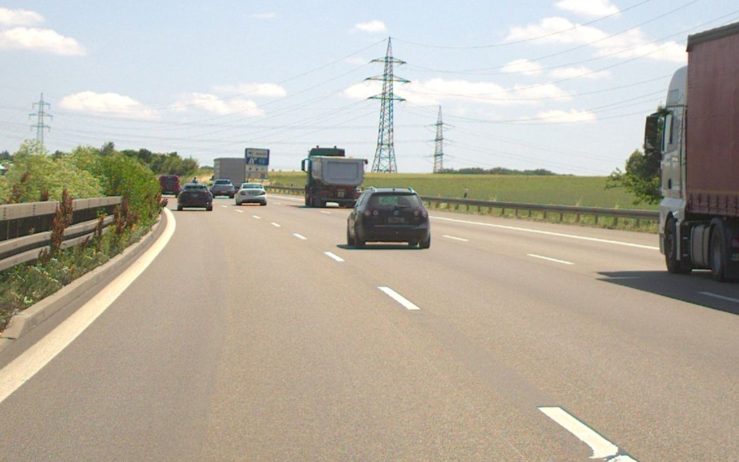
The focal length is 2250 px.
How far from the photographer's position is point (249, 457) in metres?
12.8

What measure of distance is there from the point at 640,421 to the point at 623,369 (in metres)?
4.27

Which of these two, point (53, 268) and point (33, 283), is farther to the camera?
point (53, 268)

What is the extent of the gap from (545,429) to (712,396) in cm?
290

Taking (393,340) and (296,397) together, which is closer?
(296,397)

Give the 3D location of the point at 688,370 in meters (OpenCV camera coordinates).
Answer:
(2.72, 1.18, 19.24)

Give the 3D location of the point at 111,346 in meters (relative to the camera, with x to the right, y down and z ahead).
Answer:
(-2.48, 1.10, 21.52)

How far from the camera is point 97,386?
17.2m

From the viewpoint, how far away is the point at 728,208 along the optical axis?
36.2m

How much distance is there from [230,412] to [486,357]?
5.57 metres

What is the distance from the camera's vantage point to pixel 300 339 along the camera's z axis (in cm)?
2264

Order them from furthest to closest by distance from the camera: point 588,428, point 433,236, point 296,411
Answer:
point 433,236 → point 296,411 → point 588,428

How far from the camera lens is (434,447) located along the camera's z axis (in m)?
13.4

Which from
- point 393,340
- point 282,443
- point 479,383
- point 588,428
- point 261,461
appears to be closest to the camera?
point 261,461

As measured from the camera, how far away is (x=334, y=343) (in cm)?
2199

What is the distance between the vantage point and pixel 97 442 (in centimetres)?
1342

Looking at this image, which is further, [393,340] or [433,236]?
[433,236]

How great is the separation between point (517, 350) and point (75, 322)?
5.87 metres

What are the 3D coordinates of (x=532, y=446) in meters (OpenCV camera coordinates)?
(0.98, 1.29, 13.58)

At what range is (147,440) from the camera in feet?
44.6

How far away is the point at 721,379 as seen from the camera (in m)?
18.5

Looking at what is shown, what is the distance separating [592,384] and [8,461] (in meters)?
6.95

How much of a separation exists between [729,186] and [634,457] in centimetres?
2360
